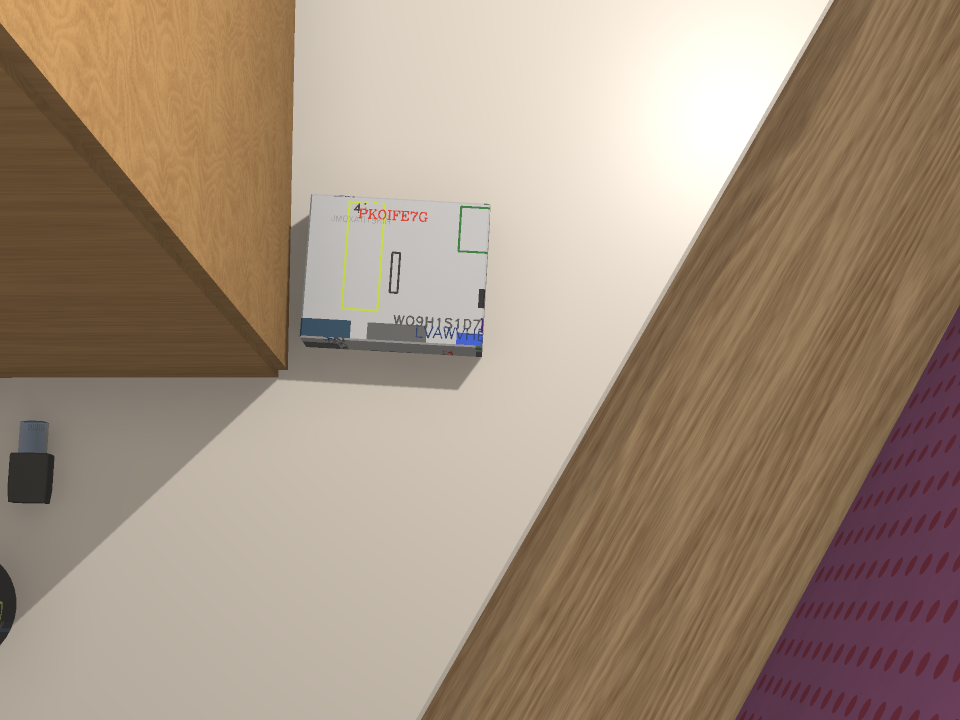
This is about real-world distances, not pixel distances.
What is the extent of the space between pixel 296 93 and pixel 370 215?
0.275 feet

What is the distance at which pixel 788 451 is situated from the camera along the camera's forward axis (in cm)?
145.3

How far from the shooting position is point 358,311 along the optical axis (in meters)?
0.69

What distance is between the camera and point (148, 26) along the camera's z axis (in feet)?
1.36

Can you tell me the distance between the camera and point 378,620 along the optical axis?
69.0cm

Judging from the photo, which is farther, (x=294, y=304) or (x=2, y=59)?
(x=294, y=304)

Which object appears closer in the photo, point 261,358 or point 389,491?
point 261,358

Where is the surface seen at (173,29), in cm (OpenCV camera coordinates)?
(-9.2, -9.9, 44.9)

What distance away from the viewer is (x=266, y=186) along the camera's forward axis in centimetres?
64.1

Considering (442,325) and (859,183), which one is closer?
(442,325)

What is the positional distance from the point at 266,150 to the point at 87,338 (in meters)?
0.11

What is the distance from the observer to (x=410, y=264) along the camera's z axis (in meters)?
0.69

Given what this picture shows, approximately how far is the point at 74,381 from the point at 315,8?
0.710ft

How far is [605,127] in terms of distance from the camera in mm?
728

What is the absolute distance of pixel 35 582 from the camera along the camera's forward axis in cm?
69.4

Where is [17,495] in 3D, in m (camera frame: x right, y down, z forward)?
(-0.213, 0.062, 0.689)

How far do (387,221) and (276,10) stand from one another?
0.350 feet

